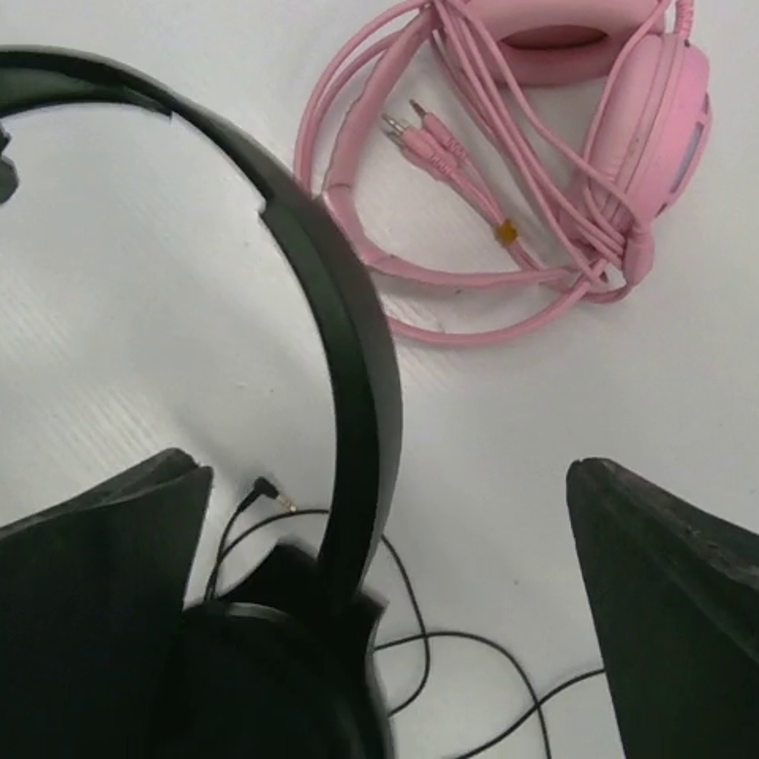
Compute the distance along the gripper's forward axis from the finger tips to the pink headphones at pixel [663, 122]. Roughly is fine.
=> 19cm.
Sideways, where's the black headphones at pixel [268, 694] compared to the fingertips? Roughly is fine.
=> Approximately 2cm to the left.
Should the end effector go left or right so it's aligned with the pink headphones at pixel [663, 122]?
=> It's right for the pink headphones at pixel [663, 122].
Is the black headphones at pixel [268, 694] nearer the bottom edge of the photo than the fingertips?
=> Yes.
